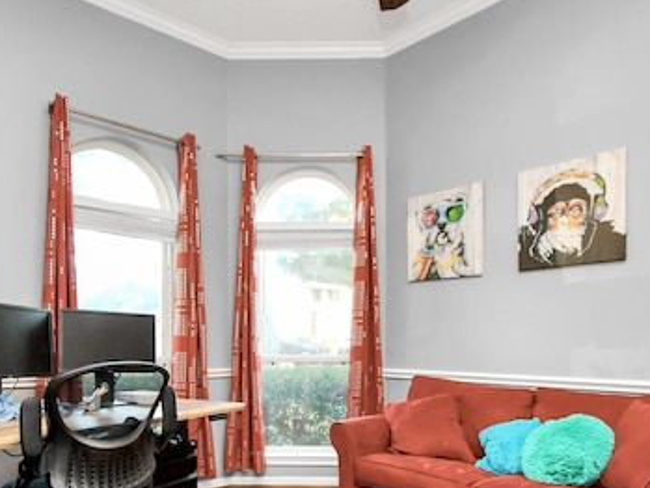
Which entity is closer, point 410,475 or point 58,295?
point 410,475

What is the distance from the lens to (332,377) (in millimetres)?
4550

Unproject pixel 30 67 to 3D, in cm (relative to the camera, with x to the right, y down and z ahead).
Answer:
(-175, -104, 361)

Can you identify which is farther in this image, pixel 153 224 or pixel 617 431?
pixel 153 224

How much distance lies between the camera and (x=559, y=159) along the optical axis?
3.53 metres

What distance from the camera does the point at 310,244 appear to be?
461 centimetres

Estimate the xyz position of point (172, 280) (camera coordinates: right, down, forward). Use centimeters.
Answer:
(-112, 27, 439)

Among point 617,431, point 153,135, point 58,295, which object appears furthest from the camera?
point 153,135

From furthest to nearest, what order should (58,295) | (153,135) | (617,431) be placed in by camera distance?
(153,135)
(58,295)
(617,431)

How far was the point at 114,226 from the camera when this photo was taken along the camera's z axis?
13.3 ft

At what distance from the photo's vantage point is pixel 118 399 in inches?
125

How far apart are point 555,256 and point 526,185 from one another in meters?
0.47

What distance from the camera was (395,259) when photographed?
174 inches

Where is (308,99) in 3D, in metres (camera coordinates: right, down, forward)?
(-0.13, -1.09, 4.61)

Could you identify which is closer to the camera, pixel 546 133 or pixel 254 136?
pixel 546 133

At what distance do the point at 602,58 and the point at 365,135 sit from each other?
1.72 metres

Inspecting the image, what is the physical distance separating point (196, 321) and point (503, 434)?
2.16m

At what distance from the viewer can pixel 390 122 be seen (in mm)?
4554

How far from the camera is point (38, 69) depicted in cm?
364

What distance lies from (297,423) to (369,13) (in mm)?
3004

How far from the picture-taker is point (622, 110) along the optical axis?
3279 millimetres

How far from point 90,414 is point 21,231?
1.35 m

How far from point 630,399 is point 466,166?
5.88 feet
